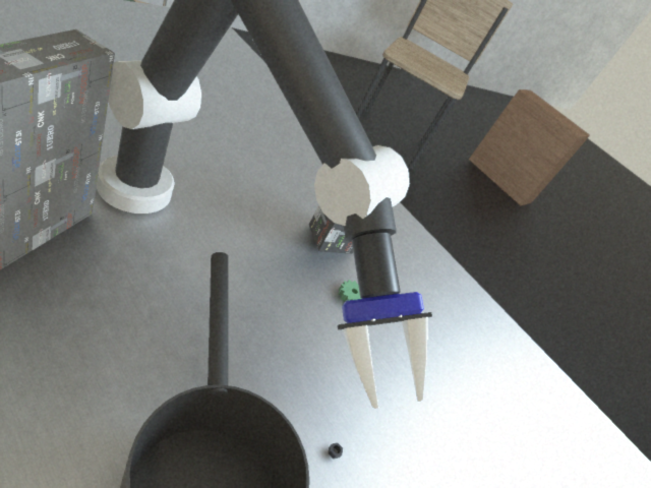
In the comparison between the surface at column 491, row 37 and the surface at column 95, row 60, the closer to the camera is the surface at column 95, row 60.
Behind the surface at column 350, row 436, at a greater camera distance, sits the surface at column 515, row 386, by 0.194 m.
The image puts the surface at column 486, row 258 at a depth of 2.301 m.
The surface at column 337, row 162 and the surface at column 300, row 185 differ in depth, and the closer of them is the surface at column 337, row 162.
